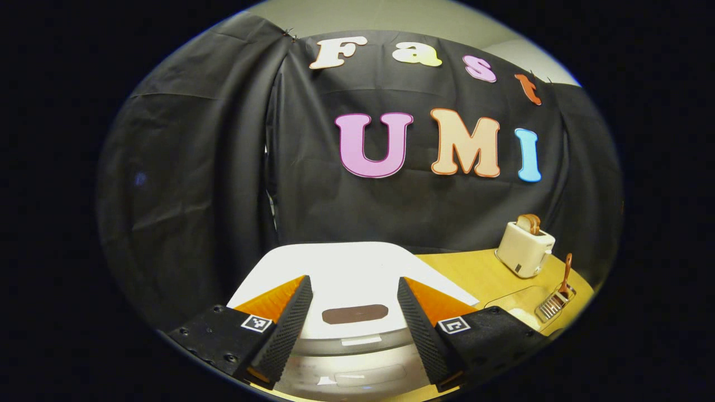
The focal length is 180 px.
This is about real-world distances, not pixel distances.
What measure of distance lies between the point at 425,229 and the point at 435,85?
0.678 metres

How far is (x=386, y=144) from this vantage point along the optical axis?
619 mm

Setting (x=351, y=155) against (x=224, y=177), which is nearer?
(x=224, y=177)

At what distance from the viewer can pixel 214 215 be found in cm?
40.6

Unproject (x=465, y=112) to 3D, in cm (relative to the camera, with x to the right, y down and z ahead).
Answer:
(42.8, -40.7, 51.4)

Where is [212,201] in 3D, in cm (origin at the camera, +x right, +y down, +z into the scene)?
(-41.7, -0.9, 39.7)

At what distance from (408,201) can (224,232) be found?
673 millimetres

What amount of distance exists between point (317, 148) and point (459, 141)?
1.797 feet

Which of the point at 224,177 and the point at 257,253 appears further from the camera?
the point at 257,253

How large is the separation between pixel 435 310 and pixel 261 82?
2.882ft

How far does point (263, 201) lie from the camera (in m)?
0.637

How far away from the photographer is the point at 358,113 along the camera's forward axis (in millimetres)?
609

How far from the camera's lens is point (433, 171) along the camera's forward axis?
60.4 cm

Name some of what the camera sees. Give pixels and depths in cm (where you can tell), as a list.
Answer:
- wooden spoon (566, 273)
- chopstick holder (550, 304)
- white toaster (525, 248)
- wooden bench (480, 273): 41.9 cm
- white rice cooker (346, 268)

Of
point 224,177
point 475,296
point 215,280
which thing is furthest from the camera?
point 224,177

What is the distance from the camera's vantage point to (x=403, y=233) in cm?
69.9

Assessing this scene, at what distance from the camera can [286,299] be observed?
9.9 centimetres

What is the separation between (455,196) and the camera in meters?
0.623
